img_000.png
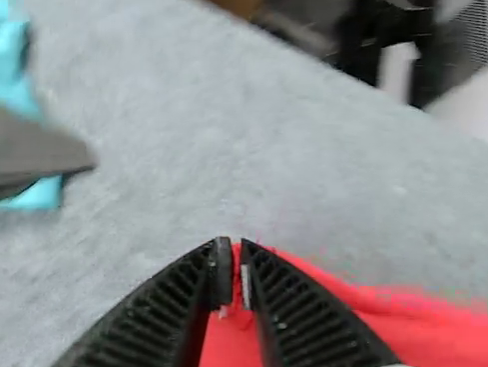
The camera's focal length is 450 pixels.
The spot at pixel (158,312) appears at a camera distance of one hundred millimetres.
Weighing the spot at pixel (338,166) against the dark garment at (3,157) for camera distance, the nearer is the dark garment at (3,157).
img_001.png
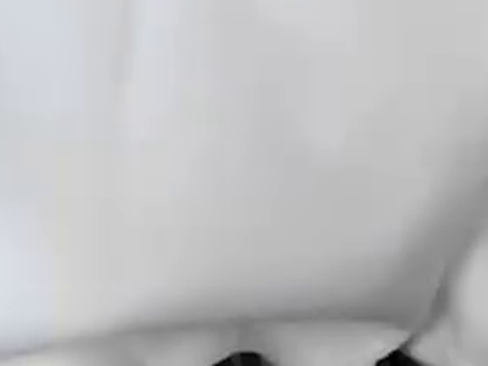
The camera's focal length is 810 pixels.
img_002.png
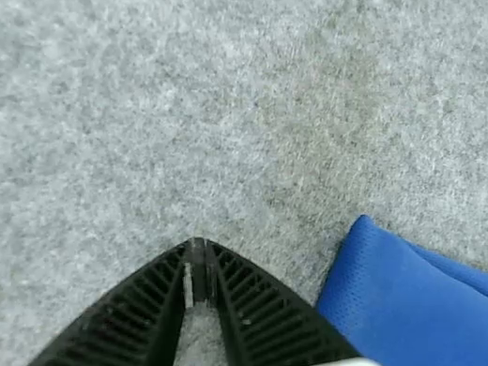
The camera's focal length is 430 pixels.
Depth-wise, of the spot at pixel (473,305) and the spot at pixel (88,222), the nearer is the spot at pixel (88,222).
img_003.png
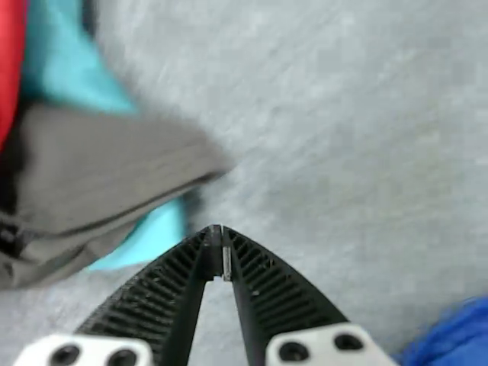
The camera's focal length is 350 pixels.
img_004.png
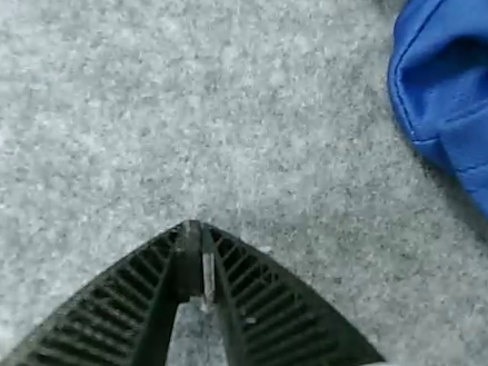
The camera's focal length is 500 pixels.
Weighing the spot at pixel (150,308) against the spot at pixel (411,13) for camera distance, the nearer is the spot at pixel (150,308).
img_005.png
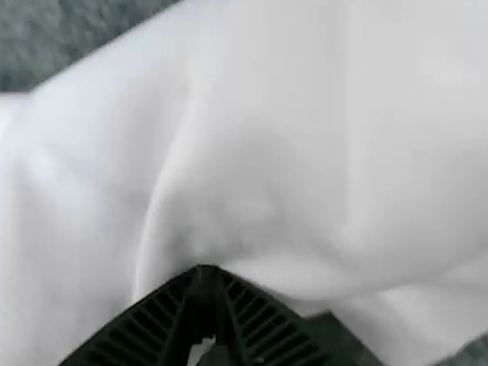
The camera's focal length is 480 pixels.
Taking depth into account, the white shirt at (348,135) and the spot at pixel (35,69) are eighty-four millimetres apart.
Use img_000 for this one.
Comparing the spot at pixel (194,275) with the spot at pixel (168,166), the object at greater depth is the spot at pixel (168,166).
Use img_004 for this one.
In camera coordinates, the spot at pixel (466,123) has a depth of one hundred seventeen millimetres.
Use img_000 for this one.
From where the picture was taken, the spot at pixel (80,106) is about four hundred millimetres away.
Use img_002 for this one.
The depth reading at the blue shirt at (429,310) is one hundred forty-four millimetres.
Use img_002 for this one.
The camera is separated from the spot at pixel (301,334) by eighty-nine millimetres.
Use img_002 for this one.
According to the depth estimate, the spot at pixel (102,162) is one hundred fifteen millimetres from the camera.
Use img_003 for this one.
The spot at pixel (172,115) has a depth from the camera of one hundred seventy-one millimetres.
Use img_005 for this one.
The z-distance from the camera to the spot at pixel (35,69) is one hundred twenty-four millimetres.
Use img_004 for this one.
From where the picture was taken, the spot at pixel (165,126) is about one hundred thirty-seven millimetres away.
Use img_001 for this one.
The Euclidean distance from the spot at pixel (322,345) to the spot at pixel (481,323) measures twenty-seven millimetres.
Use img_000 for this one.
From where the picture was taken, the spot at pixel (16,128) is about three hundred sixty-nine millimetres away.
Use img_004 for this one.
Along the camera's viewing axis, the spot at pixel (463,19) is one hundred seventeen millimetres out.
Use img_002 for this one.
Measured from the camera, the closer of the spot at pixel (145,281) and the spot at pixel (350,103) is the spot at pixel (145,281).
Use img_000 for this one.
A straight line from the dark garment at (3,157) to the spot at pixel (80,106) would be seventy-nine millimetres long.
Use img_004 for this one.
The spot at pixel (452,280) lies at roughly one hundred forty-two millimetres from the camera.
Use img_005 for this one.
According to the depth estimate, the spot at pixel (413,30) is one hundred thirty-four millimetres from the camera.
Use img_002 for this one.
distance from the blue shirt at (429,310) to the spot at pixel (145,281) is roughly ninety-six millimetres
